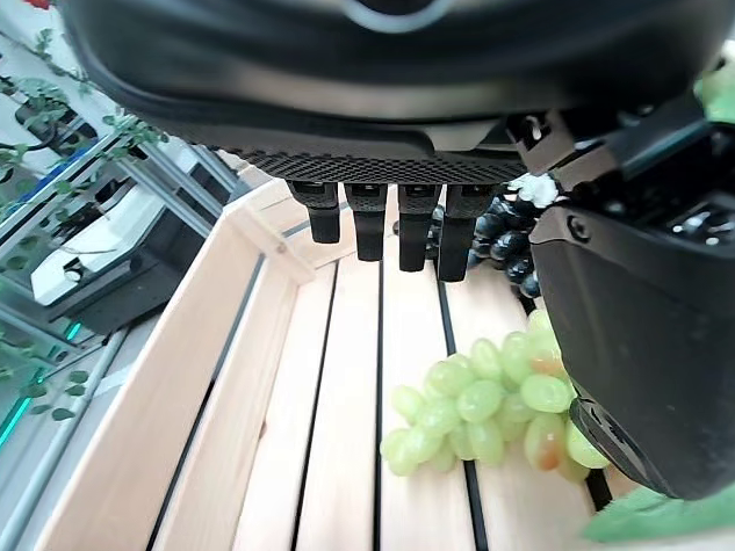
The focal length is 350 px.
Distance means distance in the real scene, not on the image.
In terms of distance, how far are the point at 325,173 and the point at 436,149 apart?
0.029m

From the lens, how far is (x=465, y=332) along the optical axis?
277 mm

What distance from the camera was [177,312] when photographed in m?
0.329

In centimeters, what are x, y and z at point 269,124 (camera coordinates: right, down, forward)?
(-1.5, -2.4, 5.8)

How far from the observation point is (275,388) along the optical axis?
0.364m

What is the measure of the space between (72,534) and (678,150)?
1.058 ft

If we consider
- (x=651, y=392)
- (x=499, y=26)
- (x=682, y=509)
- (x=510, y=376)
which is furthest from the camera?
(x=510, y=376)

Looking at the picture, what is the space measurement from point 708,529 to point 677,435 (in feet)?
0.398

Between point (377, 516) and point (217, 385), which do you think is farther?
point (217, 385)

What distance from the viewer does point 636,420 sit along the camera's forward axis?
0.240 ft

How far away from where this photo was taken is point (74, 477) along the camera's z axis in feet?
0.740

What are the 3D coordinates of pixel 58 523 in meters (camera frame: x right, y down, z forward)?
(-0.181, 0.146, 0.206)

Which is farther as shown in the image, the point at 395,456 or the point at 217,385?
the point at 217,385

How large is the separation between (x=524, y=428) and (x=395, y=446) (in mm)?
81

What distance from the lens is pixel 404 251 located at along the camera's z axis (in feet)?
0.520

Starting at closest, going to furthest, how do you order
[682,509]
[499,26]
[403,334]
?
[499,26], [682,509], [403,334]

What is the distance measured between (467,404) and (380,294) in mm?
181

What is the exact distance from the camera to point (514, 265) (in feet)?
0.830

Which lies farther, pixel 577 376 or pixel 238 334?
pixel 238 334

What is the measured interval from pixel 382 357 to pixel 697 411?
257mm

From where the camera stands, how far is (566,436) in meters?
0.173

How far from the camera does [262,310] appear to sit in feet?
1.334

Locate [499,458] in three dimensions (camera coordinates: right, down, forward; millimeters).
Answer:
(77, 106, 197)
